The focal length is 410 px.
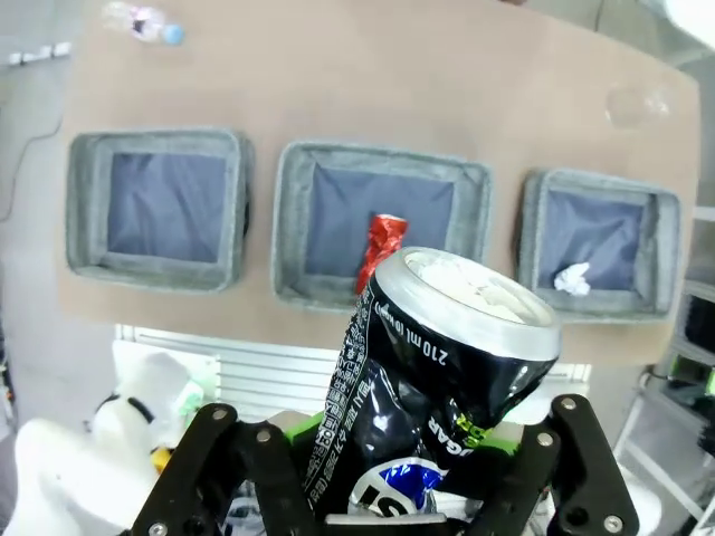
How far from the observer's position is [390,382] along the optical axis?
0.309 ft

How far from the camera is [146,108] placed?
0.545 metres

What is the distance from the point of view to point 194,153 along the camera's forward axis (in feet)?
1.828

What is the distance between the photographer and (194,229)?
582 mm

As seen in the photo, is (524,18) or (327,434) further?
(524,18)

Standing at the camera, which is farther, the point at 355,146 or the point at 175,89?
the point at 175,89

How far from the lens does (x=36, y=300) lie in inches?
57.57

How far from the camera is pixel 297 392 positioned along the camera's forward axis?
0.801m

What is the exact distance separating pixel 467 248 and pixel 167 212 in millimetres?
461

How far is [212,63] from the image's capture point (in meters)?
0.537

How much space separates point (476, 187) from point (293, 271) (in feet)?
0.964

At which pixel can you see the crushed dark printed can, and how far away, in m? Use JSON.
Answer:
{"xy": [447, 347], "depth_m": 0.085}

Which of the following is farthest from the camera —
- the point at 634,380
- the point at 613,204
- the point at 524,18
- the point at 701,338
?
the point at 634,380

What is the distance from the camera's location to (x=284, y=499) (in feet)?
0.260

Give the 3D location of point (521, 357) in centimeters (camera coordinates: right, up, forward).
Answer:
(3.5, -1.9, 8.4)

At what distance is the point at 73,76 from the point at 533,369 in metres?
0.790

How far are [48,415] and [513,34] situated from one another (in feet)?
8.057

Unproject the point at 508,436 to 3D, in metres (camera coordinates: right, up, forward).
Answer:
(0.042, -0.046, 0.103)
